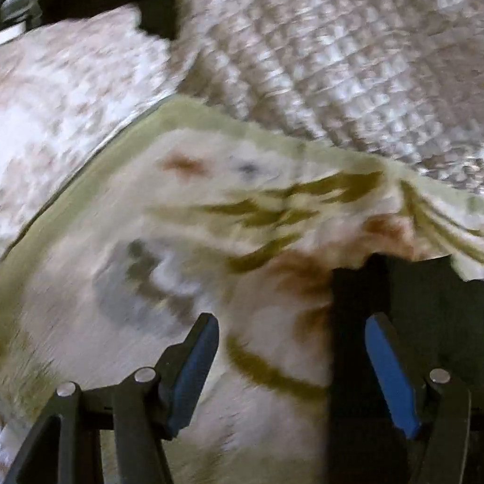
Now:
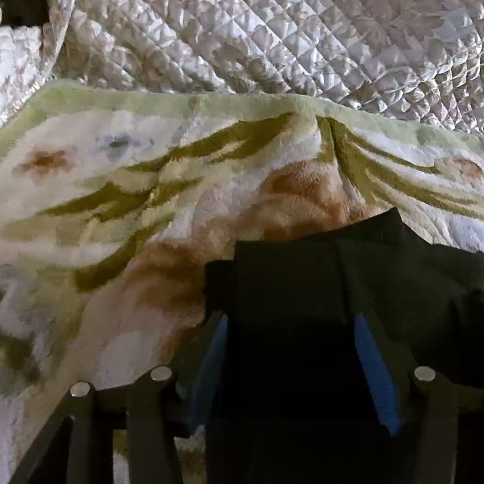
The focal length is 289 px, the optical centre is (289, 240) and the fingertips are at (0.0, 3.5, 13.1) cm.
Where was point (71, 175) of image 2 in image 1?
[213, 183]
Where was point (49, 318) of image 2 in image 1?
[209, 286]
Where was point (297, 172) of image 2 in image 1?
[386, 220]
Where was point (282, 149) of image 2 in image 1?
[374, 202]
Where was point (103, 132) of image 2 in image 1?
[234, 155]
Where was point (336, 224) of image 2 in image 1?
[410, 259]
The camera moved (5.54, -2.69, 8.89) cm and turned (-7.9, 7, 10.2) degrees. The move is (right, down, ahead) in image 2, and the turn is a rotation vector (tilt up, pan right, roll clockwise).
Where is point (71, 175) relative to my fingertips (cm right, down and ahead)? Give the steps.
In image 1: (213, 183)
Lens distortion: too large to triangulate
Depth by eye ≈ 19.2 cm
Right of the camera ≈ -18.7 cm
Down from the camera ≈ -5.6 cm
From the fingertips = (right, down, depth) - fingertips = (-18.7, -5.6, 19.2) - (0.0, 3.5, 13.1) = (-18.7, -9.1, 6.1) cm
If I closed now, would that point be between the fingertips? no
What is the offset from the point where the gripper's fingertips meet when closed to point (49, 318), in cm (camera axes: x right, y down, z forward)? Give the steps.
In image 1: (209, 286)
Lens distortion: too large to triangulate
Depth by eye ≈ 12.0 cm
Right of the camera ≈ -14.0 cm
Down from the camera ≈ 4.5 cm
From the fingertips = (right, down, depth) - fingertips = (-14.0, 4.5, 12.0) - (0.0, 3.5, 13.1) = (-14.0, 1.0, -1.1) cm
If I closed now, would that point be between the fingertips? no
